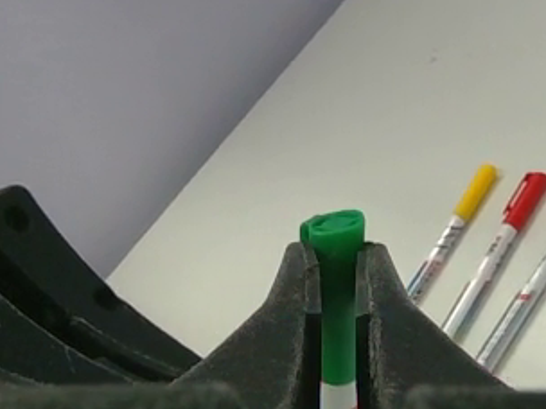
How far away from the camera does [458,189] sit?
471 millimetres

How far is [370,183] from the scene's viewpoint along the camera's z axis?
544 millimetres

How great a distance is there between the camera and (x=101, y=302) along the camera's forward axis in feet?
0.648

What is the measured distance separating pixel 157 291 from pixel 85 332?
48.2 centimetres

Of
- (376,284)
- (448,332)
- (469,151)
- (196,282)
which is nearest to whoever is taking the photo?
(376,284)

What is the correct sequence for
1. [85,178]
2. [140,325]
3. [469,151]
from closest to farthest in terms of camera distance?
[140,325], [469,151], [85,178]

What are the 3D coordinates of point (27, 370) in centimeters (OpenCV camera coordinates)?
(-5.7, 3.9, 17.2)

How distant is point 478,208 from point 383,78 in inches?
8.93

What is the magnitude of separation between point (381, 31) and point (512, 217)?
34.5 centimetres

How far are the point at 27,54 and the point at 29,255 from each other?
0.560m

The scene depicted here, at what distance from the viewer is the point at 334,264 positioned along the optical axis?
5.47 inches

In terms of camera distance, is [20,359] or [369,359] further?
[20,359]

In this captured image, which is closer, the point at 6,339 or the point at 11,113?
the point at 6,339

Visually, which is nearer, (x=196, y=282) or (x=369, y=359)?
(x=369, y=359)

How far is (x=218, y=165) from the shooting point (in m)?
0.752

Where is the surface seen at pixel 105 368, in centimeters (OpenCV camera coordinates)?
(-4.2, 4.1, 18.3)

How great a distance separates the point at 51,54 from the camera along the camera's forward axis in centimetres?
71.2

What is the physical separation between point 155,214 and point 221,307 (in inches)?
9.91

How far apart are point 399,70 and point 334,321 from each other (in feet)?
1.676

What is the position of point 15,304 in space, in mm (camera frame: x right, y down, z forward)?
(-66, 26, 191)

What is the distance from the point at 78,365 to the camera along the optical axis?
180 mm

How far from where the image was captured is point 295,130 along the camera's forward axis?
0.683 m

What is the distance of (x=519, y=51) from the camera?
523 millimetres
